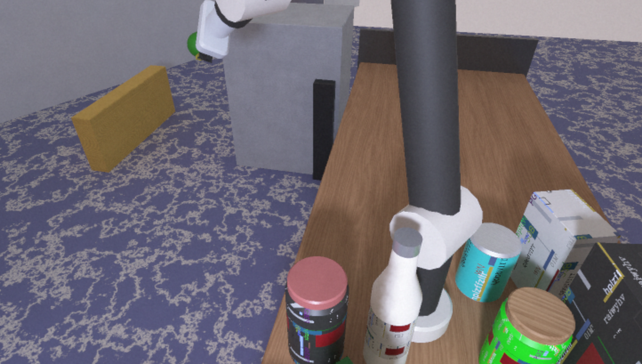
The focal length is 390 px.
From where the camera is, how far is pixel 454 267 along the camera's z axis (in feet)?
2.28

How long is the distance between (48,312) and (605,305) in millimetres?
1684

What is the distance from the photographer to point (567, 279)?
0.58 m

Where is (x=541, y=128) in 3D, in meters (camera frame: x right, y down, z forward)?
(0.607, -0.147, 1.105)

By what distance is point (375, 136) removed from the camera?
105.7 cm

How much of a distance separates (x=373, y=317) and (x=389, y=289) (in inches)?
2.21

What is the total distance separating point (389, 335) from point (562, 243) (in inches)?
10.90

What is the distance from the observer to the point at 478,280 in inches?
24.08

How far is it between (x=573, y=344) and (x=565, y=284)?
0.12 meters

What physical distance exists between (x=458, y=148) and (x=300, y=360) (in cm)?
34.1

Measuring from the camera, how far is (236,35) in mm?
1775

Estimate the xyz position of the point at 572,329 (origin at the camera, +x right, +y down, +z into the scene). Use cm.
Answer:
(28.0, 16.5, 45.1)

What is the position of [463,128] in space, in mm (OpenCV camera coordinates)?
(392, -147, 1099)

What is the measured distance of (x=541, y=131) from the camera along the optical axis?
1.09 meters

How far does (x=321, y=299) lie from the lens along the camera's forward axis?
1.489 ft

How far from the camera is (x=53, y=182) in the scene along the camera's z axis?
2.06 meters

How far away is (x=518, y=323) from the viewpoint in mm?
457

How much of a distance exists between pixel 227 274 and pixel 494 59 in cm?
129.5
